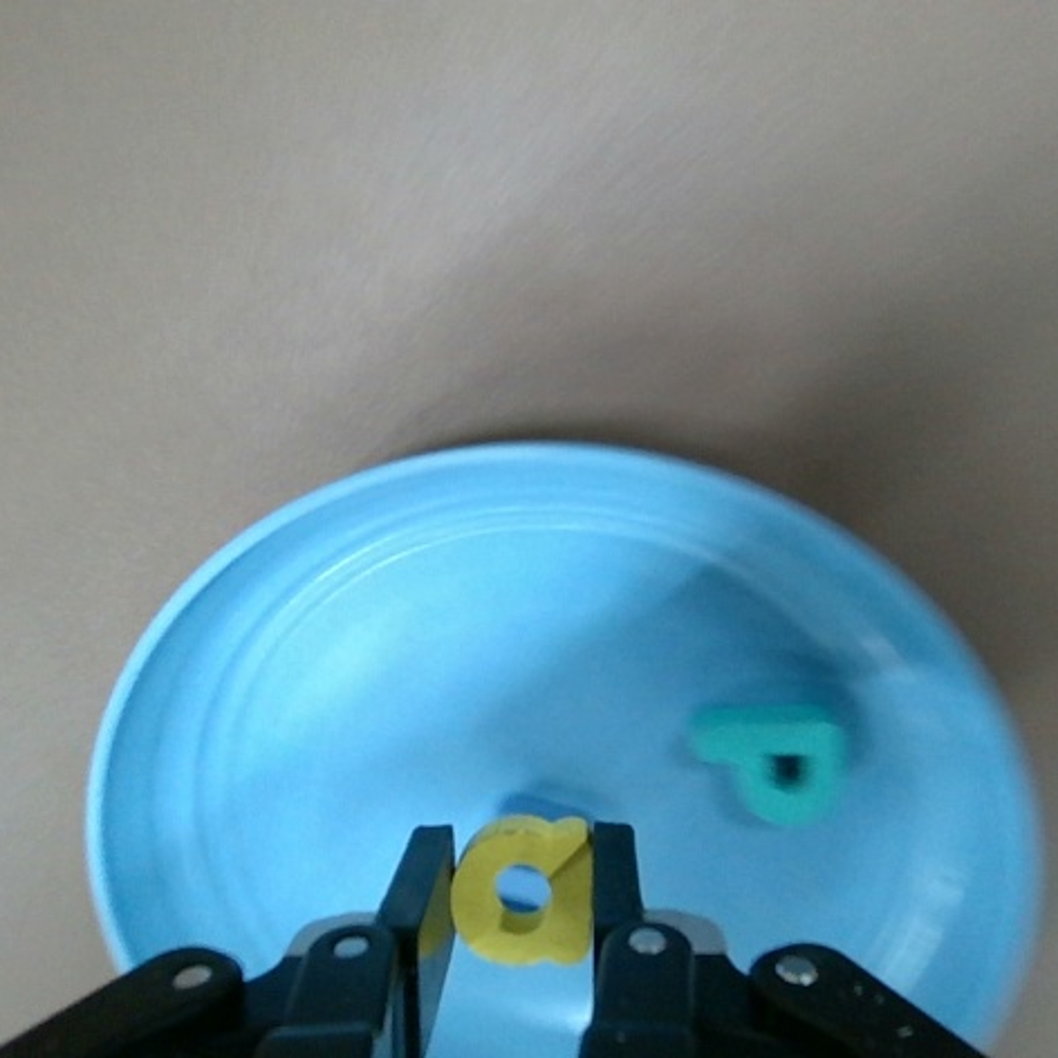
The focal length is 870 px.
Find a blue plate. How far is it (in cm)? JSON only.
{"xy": [465, 637], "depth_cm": 18.7}
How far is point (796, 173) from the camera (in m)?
0.165
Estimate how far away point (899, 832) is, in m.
0.188
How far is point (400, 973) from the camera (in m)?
0.122
